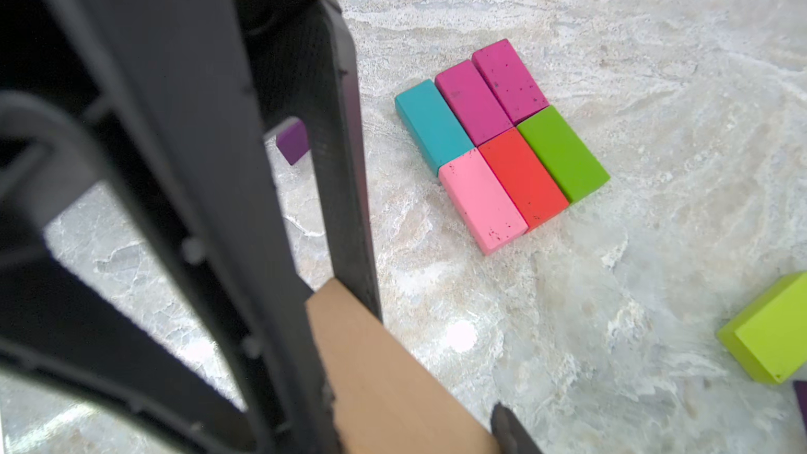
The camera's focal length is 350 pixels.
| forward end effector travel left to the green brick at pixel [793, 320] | 0.09 m |
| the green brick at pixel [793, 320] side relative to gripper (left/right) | right |
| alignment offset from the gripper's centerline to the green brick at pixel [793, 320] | 0.21 m to the right, 0.04 m down |
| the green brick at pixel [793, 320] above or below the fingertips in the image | above |
